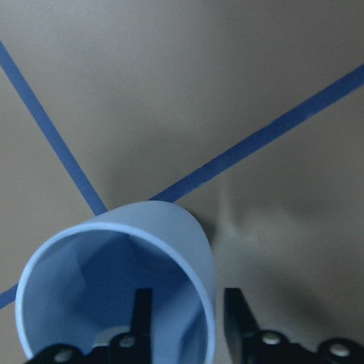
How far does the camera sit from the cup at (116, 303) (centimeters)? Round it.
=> Roughly 21cm from the viewpoint.
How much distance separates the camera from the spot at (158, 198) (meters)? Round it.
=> I'd say 0.23m.
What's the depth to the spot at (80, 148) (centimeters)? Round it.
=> Its depth is about 24cm.
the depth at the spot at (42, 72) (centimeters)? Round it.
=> 23cm or so.
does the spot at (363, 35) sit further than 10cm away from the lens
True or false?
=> true
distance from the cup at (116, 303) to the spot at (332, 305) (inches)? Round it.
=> 5in
